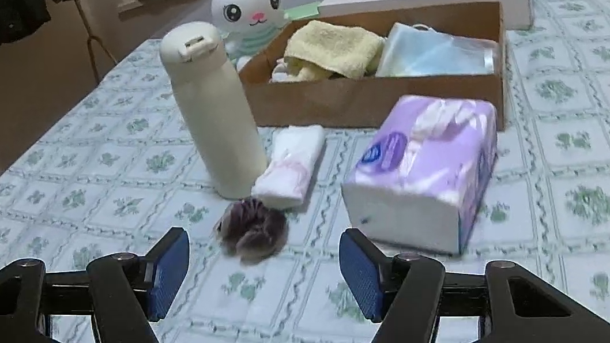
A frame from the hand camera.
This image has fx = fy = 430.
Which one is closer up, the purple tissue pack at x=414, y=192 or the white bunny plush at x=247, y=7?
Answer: Should be the purple tissue pack.
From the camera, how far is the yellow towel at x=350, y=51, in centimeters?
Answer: Approximately 53.7 cm.
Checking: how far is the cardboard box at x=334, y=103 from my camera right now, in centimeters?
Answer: 48.6 cm or so.
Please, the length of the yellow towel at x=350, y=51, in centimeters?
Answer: Approximately 11.5 cm.
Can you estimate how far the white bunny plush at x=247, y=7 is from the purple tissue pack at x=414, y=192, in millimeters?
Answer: They're about 455 mm apart.
